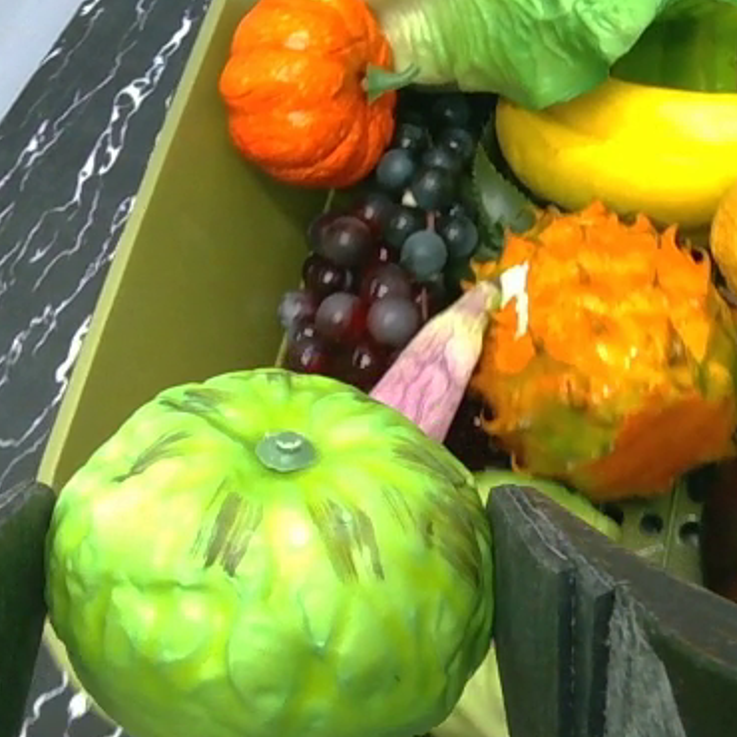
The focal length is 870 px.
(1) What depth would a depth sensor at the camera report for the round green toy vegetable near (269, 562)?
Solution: 11.7 cm
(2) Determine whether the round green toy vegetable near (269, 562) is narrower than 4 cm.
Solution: no
